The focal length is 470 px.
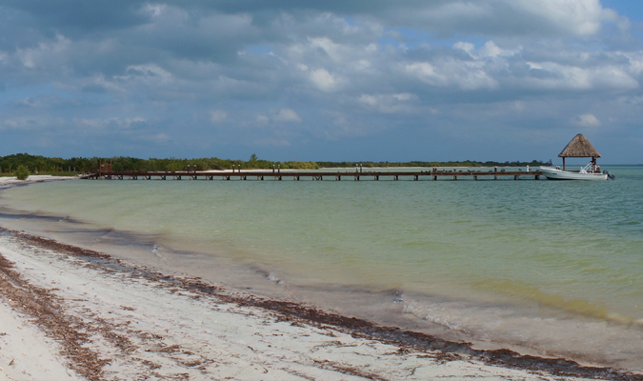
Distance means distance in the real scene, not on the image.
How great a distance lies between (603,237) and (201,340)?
15.0m

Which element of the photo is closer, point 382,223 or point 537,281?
point 537,281

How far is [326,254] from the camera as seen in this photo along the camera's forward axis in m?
12.4

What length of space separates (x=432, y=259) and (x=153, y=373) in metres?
8.76

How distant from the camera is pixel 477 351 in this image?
5367mm

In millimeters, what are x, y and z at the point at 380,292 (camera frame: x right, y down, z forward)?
(1074, 1862, 8477)

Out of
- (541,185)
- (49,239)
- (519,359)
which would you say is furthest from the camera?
(541,185)

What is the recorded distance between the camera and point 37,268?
865cm

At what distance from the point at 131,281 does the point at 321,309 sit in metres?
3.50

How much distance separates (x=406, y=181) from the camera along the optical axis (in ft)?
207

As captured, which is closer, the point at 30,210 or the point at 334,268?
the point at 334,268

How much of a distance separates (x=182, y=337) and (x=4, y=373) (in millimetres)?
1713

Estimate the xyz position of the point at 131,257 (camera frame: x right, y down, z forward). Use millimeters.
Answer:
(-4600, 1630, 11312)

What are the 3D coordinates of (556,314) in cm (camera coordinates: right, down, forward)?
(365, 193, 723)

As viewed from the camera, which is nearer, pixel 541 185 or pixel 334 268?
pixel 334 268

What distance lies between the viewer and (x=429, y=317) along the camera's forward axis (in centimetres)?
686

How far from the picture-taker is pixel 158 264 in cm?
1059

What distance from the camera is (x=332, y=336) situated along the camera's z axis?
5531 millimetres

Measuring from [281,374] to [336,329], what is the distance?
1802 millimetres

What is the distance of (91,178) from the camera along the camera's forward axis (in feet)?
239

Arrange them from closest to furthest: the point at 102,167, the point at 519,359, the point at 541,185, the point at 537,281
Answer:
the point at 519,359, the point at 537,281, the point at 541,185, the point at 102,167

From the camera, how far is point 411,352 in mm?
5137

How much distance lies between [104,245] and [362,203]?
18.8 m
